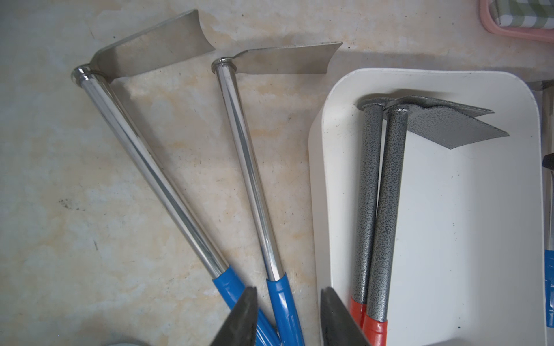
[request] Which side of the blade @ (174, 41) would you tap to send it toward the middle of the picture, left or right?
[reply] left
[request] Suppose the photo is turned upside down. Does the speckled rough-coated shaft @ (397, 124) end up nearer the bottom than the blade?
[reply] no
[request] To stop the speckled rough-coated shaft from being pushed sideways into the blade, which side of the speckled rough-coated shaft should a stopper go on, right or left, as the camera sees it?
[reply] left
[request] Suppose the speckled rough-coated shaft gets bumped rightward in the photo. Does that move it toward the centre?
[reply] no
